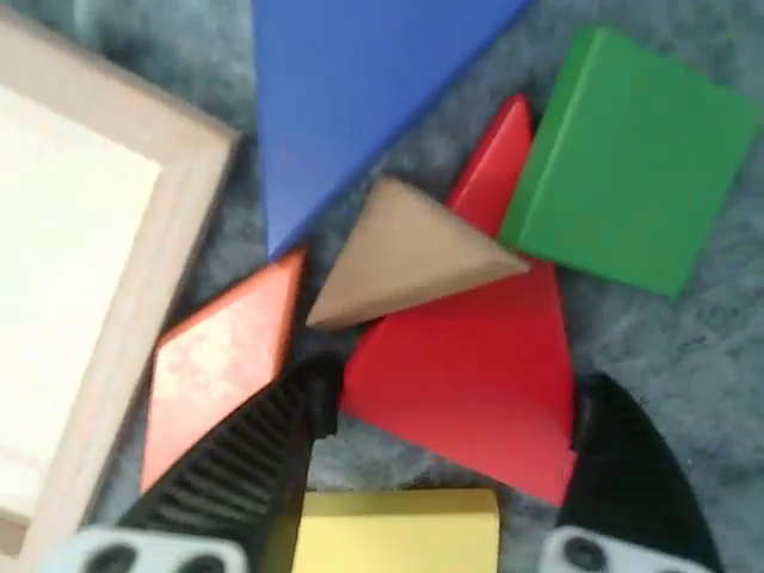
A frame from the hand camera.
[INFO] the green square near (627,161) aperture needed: 35 mm
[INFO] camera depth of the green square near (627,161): 87 mm
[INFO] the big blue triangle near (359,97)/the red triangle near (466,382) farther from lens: the red triangle
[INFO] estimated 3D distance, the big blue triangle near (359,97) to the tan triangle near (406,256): 26 mm
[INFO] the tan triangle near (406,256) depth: 87 mm
